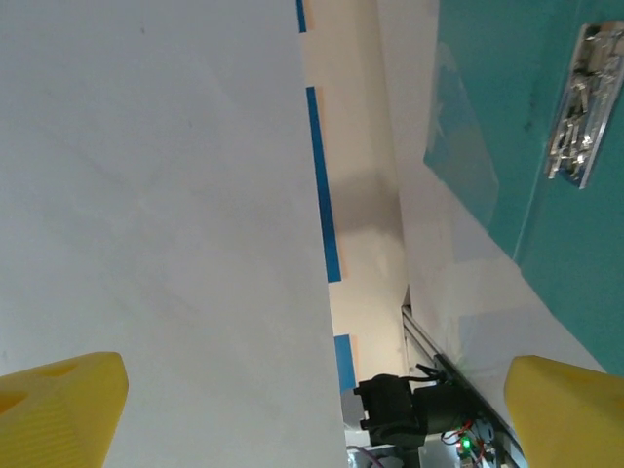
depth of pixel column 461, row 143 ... 434 mm
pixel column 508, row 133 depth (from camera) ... 337 mm
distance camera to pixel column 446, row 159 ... 486 mm
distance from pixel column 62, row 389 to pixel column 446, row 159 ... 485 mm
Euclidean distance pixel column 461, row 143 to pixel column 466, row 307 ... 208 mm
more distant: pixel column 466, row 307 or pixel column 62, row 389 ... pixel column 466, row 307
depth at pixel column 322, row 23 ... 770 mm
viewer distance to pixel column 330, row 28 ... 772 mm
